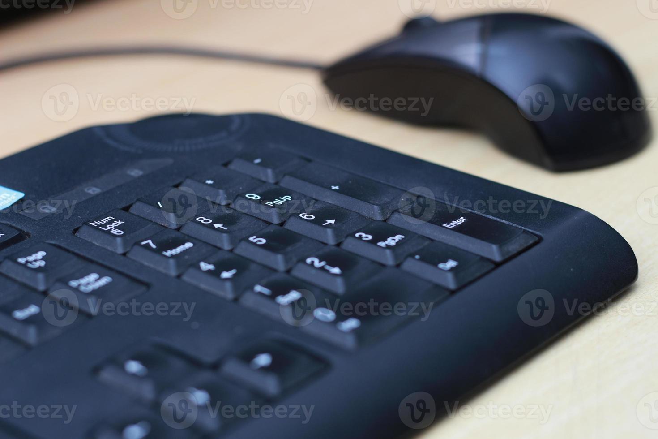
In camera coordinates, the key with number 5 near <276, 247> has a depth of 10.2 inches.
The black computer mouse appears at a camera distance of 13.1 inches.
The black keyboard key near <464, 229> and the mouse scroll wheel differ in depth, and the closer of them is the black keyboard key.
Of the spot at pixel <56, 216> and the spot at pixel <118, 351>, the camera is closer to the spot at pixel <118, 351>.
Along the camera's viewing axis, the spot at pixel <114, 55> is 17.6 inches out.
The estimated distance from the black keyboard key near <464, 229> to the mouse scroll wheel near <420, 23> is 5.1 inches.
